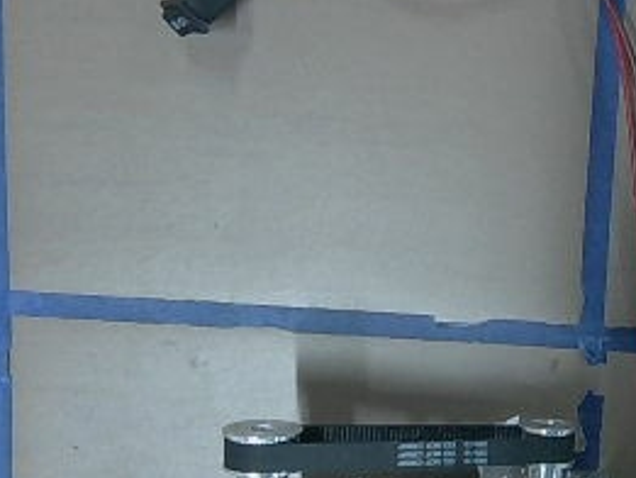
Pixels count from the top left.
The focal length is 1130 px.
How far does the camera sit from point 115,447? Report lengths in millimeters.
473 millimeters
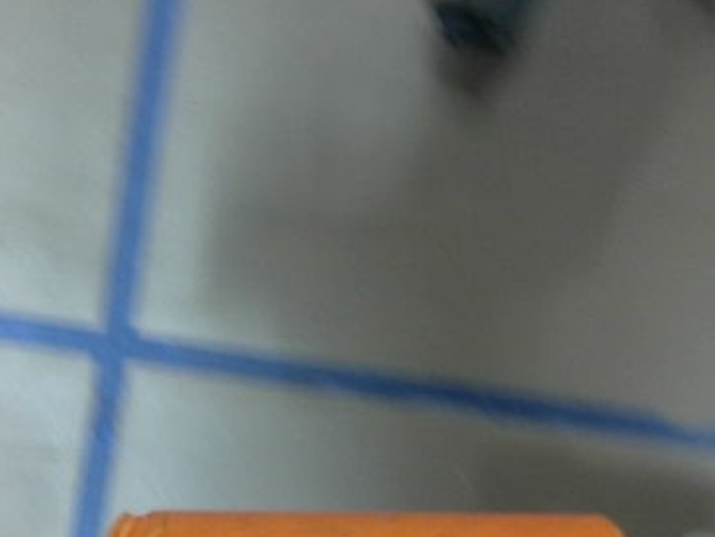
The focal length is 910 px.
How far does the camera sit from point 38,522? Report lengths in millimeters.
292 millimeters
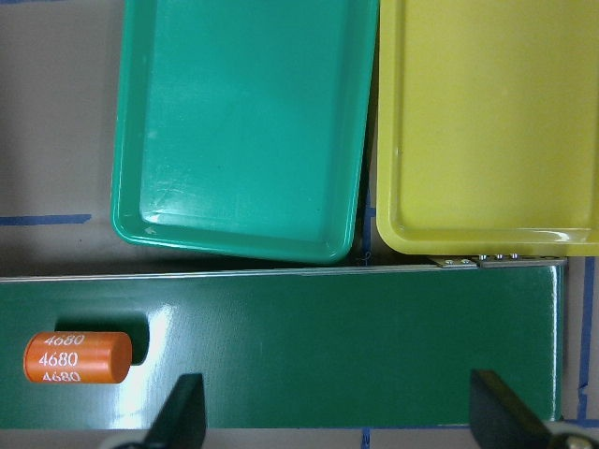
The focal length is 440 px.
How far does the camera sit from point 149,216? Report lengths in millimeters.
471 millimeters
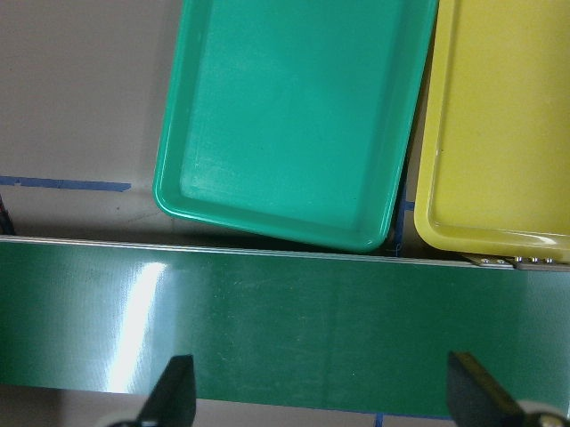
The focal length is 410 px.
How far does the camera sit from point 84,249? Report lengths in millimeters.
401 millimeters
